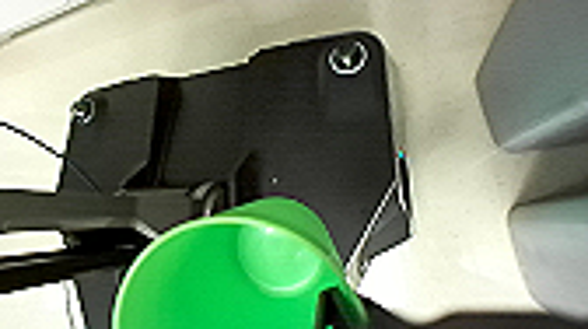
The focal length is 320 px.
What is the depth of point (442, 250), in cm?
67.8
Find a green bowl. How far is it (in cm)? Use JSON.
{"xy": [236, 271], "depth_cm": 18.2}
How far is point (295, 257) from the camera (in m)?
0.16
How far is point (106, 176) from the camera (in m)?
0.58
